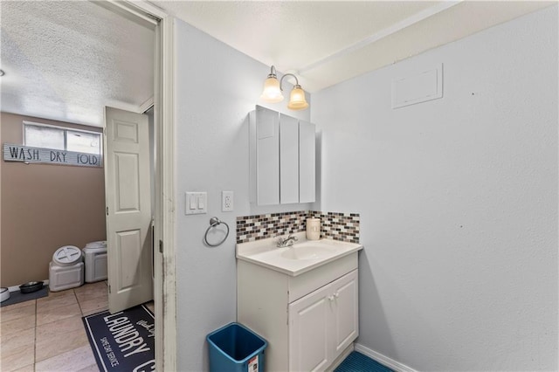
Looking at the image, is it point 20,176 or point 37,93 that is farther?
point 20,176

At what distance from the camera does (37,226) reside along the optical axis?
300 cm

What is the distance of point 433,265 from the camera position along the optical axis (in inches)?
59.9

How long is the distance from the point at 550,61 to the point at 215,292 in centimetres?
214

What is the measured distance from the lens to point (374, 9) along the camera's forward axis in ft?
4.01

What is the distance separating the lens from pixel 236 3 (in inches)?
46.4

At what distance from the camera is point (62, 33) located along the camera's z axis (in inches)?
56.2

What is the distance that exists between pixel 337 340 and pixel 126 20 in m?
2.30

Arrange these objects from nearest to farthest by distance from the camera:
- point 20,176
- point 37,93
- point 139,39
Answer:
point 139,39
point 37,93
point 20,176

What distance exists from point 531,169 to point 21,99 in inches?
165

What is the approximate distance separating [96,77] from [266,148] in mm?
1566

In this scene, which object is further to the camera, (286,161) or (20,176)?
(20,176)

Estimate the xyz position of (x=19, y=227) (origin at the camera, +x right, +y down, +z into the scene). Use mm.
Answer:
(-3090, 493, 2887)

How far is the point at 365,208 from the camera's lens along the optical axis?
182cm

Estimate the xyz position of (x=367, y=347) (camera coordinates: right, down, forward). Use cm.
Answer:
(65, 119, 179)

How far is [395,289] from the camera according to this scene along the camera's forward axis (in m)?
1.67

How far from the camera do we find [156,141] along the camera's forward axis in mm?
1302

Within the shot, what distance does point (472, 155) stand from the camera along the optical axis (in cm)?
139

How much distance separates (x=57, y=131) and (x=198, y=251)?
3.27m

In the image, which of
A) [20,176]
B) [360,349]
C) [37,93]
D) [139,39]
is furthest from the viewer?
[20,176]

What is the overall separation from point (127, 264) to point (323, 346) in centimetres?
207

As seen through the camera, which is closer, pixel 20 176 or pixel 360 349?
pixel 360 349

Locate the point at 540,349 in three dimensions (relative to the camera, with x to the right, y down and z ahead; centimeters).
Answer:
(130, 82, 121)
